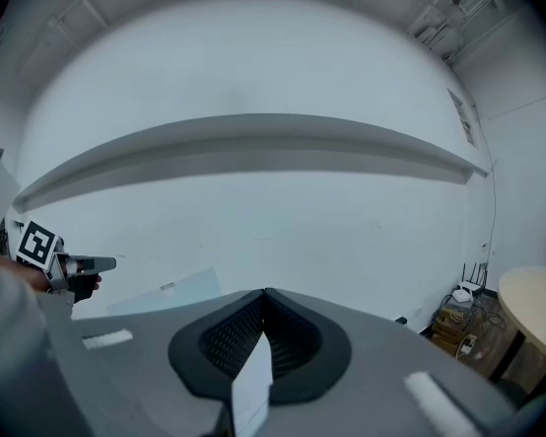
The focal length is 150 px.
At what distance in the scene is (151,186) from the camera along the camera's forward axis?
53.7 centimetres

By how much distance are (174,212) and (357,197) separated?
2.668 feet

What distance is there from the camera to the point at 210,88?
390 mm

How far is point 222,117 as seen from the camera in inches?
16.64

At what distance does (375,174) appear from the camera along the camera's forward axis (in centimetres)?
66.1

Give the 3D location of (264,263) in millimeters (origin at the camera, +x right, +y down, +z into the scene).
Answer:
(-34, 187, 598)

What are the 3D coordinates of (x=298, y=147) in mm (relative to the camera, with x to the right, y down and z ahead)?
(111, -309, 611)

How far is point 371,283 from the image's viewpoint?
666mm

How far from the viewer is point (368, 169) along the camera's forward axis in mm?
655

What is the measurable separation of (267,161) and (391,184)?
666mm

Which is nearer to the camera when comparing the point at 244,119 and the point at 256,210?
the point at 244,119

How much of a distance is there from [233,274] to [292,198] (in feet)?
1.311

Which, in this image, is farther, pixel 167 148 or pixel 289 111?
pixel 167 148

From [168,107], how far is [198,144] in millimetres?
201

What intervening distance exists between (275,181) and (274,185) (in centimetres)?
2.1

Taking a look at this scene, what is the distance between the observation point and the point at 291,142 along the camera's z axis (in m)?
0.606

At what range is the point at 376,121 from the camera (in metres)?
0.477

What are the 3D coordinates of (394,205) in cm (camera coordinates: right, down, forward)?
(65.3, -6.9, 67.8)

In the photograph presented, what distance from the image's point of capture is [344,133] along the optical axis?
0.570m

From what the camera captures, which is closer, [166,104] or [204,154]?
[166,104]

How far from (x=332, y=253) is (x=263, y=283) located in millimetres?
330
